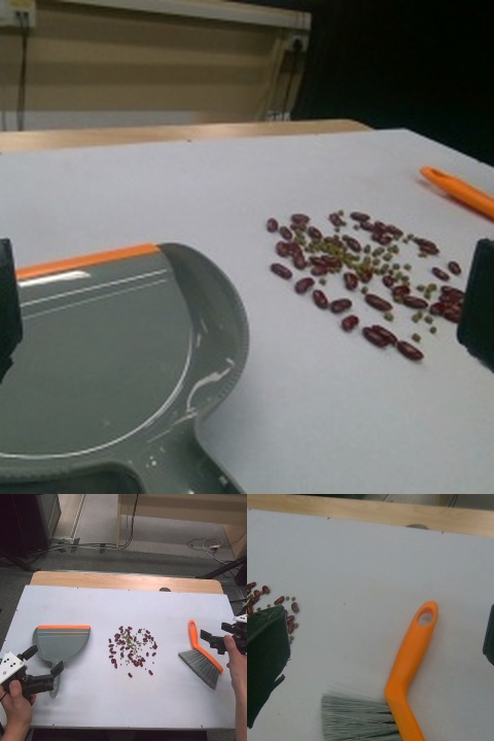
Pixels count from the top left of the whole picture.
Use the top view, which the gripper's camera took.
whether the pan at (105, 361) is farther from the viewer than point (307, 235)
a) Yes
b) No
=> b
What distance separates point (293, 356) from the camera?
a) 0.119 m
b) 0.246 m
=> b
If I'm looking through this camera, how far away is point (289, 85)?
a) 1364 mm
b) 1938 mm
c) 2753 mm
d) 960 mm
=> b
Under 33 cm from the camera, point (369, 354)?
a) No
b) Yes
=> b
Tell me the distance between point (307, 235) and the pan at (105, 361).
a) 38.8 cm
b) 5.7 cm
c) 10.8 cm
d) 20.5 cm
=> d
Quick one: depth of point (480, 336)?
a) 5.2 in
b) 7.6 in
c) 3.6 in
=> c
